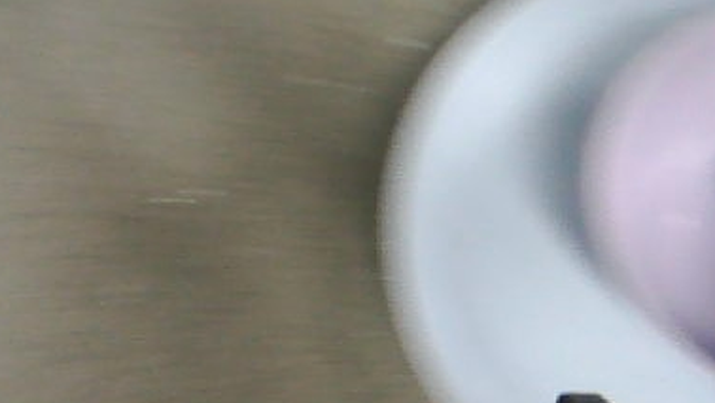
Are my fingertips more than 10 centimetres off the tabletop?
yes

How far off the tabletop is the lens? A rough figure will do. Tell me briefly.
The camera is at 35 centimetres.

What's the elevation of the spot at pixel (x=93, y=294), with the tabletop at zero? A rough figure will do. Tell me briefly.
It's 0 centimetres up.

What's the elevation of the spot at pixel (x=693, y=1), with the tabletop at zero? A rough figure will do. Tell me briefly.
Its height is 2 centimetres.

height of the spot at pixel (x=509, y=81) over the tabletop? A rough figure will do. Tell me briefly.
It's 2 centimetres up.

